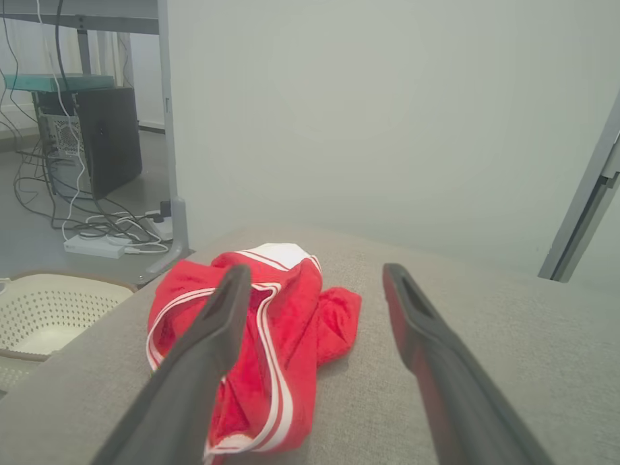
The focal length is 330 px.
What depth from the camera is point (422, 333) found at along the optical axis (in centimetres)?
7.3

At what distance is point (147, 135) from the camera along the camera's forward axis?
10.143ft

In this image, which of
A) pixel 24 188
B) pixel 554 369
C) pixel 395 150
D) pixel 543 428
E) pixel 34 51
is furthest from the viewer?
pixel 34 51

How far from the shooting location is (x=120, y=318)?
32.2 cm

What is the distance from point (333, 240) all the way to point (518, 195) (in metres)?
0.447

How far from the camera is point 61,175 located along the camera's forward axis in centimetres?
149.4

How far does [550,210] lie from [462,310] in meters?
0.484

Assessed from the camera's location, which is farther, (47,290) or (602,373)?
(47,290)

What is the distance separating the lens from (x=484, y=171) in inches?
26.86

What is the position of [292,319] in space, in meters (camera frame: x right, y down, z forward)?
(-0.013, 0.067, 0.250)

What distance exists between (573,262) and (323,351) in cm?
72.2

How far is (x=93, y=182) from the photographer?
1.512m

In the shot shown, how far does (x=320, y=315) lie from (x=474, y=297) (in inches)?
7.60

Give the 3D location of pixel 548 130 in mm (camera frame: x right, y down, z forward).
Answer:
(460, -197, 620)

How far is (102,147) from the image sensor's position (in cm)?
156.7

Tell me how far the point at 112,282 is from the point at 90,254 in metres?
0.491

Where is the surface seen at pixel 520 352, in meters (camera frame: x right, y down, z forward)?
(0.195, 0.111, 0.289)

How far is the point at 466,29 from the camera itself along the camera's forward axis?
61.1 centimetres

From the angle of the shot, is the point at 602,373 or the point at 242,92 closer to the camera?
the point at 602,373

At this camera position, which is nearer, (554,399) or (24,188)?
(554,399)

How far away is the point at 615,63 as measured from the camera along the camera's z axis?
0.551 metres

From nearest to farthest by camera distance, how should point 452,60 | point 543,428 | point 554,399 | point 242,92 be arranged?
point 543,428, point 554,399, point 452,60, point 242,92

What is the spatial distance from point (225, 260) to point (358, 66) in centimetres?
55.0
